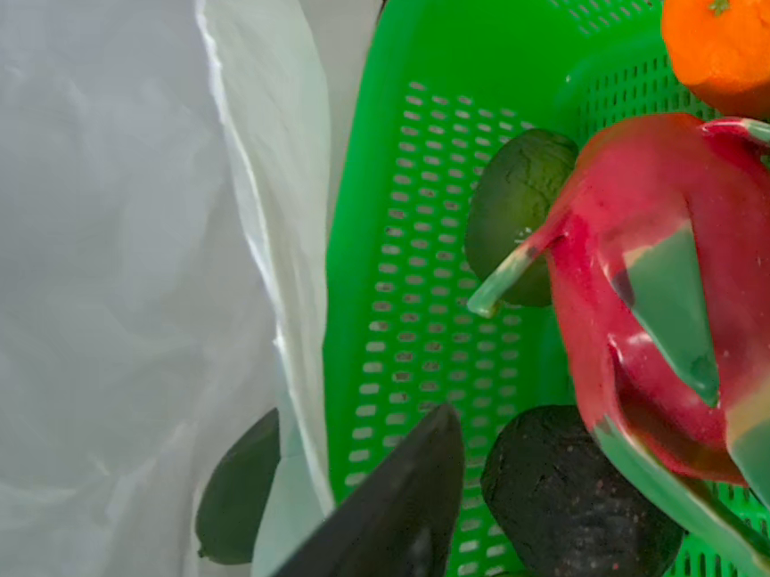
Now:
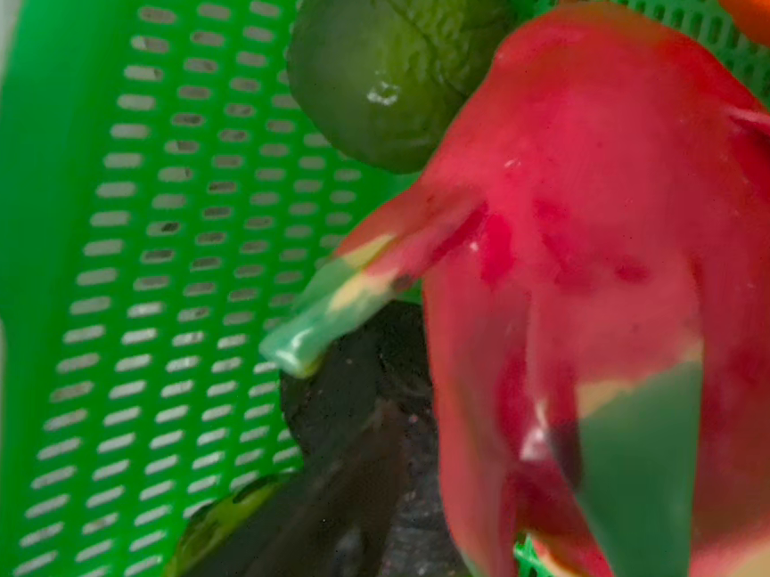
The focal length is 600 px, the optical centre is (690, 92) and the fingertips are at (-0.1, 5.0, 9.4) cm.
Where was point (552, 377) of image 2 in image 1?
[610, 254]
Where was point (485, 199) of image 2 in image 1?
[571, 207]
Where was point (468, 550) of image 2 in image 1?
[590, 404]
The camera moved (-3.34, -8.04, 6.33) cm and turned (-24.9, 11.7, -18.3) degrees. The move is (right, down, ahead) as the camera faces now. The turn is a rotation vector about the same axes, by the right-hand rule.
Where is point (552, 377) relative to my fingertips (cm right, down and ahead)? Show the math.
Same point in image 1: (610, 254)
Lens distortion: small
With the camera's turn undone = (610, 254) rotated by (24.9, -11.7, 18.3) degrees = (475, -62)
Disparity in y = -62 − 377 = -439 px
Pixels from centre = -62 − 92 = -154 px
Depth = (focal length × move down − pixels from centre × move ahead) / disparity = (600 × (-8.04) − (-154) × 6.33) / (-439) = (-4824 − (-974.82)) / (-439) = -3849.18 / (-439) = 8.8 cm
Right of the camera ≈ -2.0 cm
Down from the camera ≈ 3.9 cm
From the fingertips = (right, down, depth) − fingertips = (-2.0, 3.9, 8.8) − (-0.1, 5.0, 9.4) = (-1.9, -1.1, -0.6) cm
Between the fingers? maybe
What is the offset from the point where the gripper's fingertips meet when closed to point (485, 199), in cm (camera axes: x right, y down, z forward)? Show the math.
Same point in image 1: (571, 207)
Lens distortion: small
With the camera's turn undone = (571, 207) rotated by (24.9, -11.7, 18.3) degrees = (442, -125)
Disparity in y = -125 − 199 = -324 px
Pixels from centre = -125 − 92 = -217 px
Depth = (focal length × move down − pixels from centre × move ahead) / disparity = (600 × (-8.04) − (-217) × 6.33) / (-324) = (-4824 − (-1373.61)) / (-324) = -3450.39 / (-324) = 10.6 cm
Right of the camera = (x − centre x) × depth / focal length = (485 − 690) × 10.6 / 600 = -3.6 cm
Down from the camera = (y − centre y) × depth / focal length = (199 − 92) × 10.6 / 600 = 1.9 cm
From the fingertips = (right, down, depth) − fingertips = (-3.6, 1.9, 10.6) − (-0.1, 5.0, 9.4) = (-3.5, -3.1, 1.2) cm
Between the fingers? no
